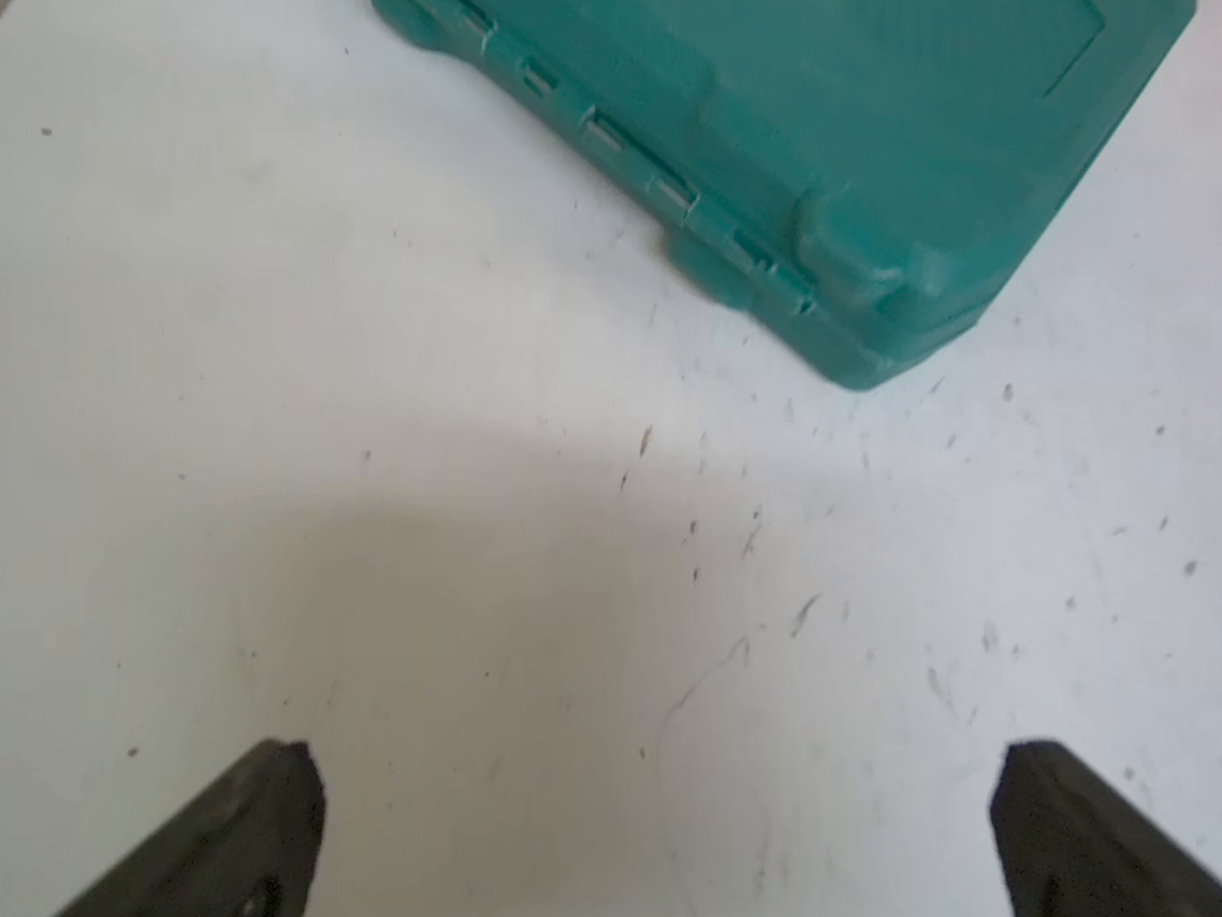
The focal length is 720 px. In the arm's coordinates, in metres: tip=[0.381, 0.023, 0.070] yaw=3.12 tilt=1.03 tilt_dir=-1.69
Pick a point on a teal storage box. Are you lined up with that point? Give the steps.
Teal storage box: at (846, 43)
Where the gripper would land if lowered vertically: (613, 796)
Offset right in the image ≈ 0.047 m
Offset up in the image ≈ 0.151 m
Image right, in the arm's axes = (cos(yaw), sin(yaw)) = (cos(3.12), sin(3.12)) = (-1.000, 0.022)
Image up, in the arm's axes = (-sin(yaw), cos(yaw)) = (-0.022, -1.000)
Move = offset right × image right + offset up × image up = 0.047 × (-1.000, 0.022) + 0.151 × (-0.022, -1.000) = (-0.050, -0.150) m
Goal = tip + move = (0.381, 0.023) + (-0.050, -0.150) = (0.331, -0.127) m
Length of the move = √((-0.050)² + (-0.150)²) = 0.158 m
Lined up (within 0.02 m)? 0.158 ≥ 0.02, so no
